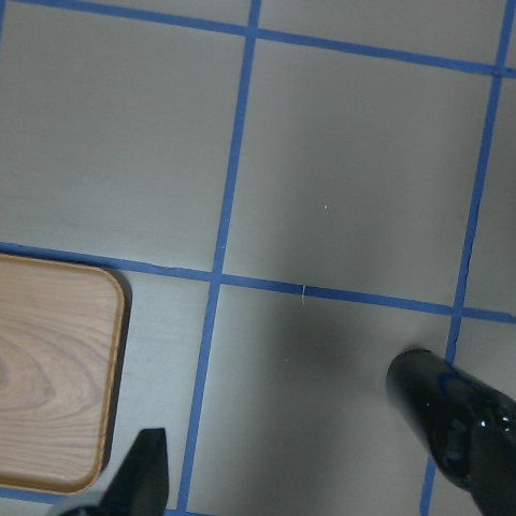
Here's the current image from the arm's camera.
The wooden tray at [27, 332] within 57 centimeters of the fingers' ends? Yes.
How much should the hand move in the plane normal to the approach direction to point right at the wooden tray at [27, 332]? Left: 25.6 centimeters, then down: 4.8 centimeters.
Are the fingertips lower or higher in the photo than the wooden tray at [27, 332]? Lower.
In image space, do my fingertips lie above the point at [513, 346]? No.
